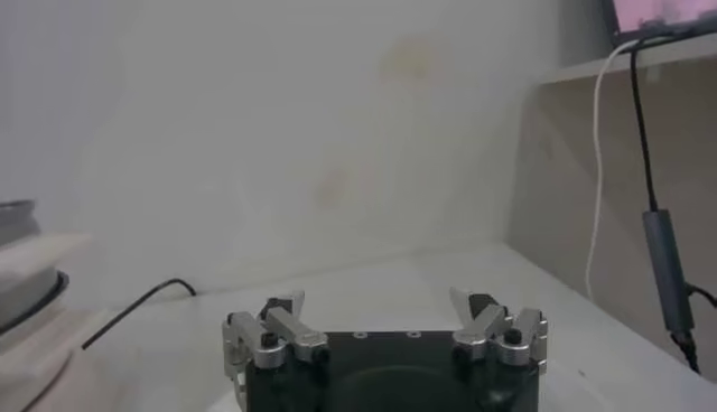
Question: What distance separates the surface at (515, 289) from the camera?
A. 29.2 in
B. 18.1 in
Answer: B

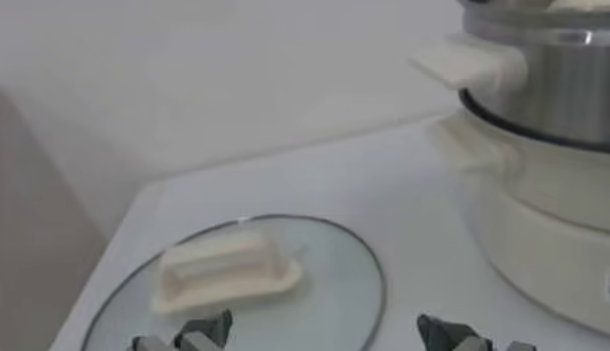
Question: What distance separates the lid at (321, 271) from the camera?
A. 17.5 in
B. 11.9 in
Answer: A

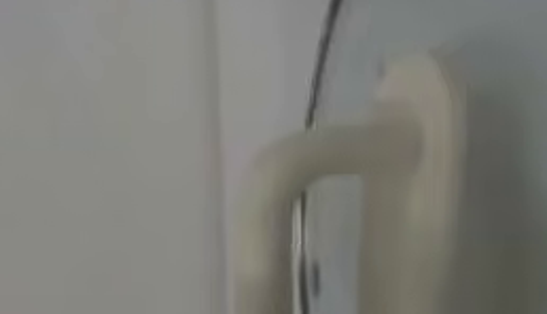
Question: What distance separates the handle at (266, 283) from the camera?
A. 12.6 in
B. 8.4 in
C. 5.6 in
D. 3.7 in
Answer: B

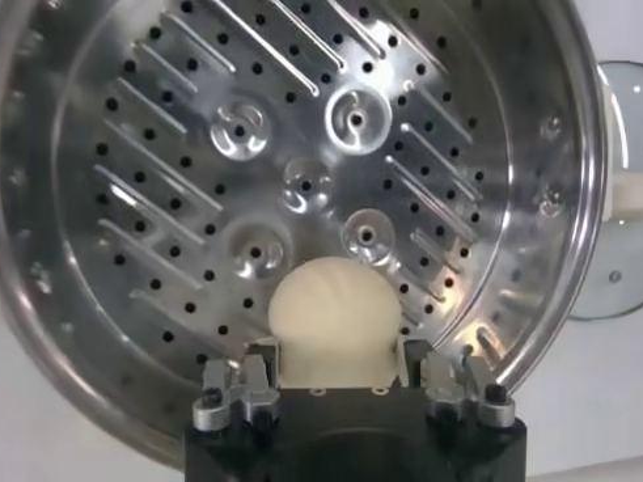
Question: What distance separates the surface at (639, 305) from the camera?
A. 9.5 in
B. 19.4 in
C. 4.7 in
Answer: B

